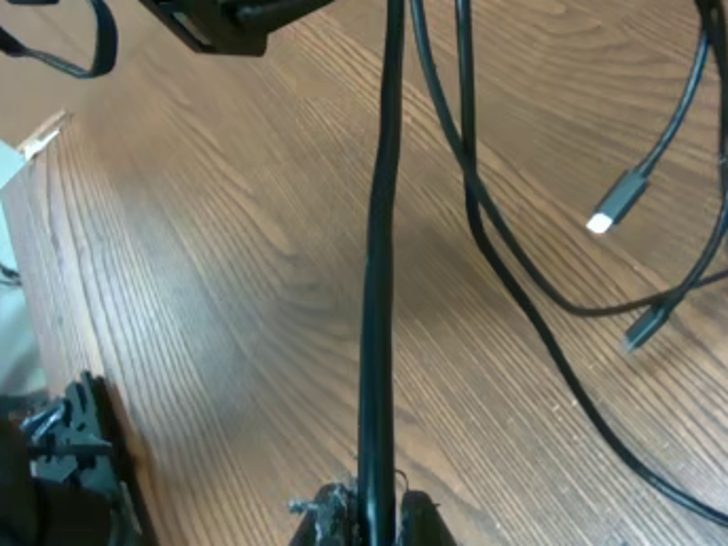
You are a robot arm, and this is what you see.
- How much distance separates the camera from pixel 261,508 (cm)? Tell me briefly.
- Looking through the camera, pixel 261,508 is about 46.2 centimeters away.
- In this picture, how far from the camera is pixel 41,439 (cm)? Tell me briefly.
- Looking through the camera, pixel 41,439 is about 55.1 centimeters away.
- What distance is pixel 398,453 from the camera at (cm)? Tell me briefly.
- The camera's distance to pixel 398,453 comes out to 43.6 centimeters.
